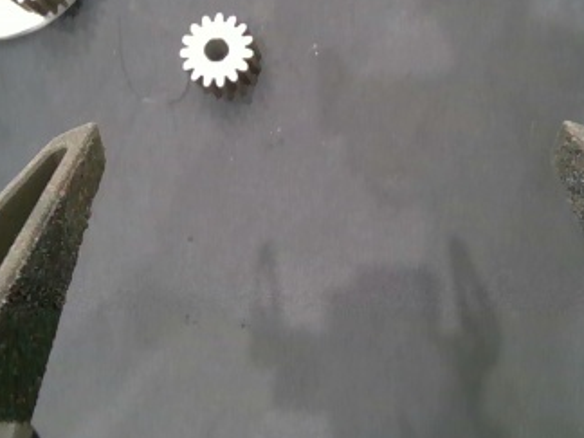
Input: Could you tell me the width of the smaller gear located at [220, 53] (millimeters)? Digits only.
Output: 40
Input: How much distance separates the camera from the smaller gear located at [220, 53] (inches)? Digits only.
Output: 13.1
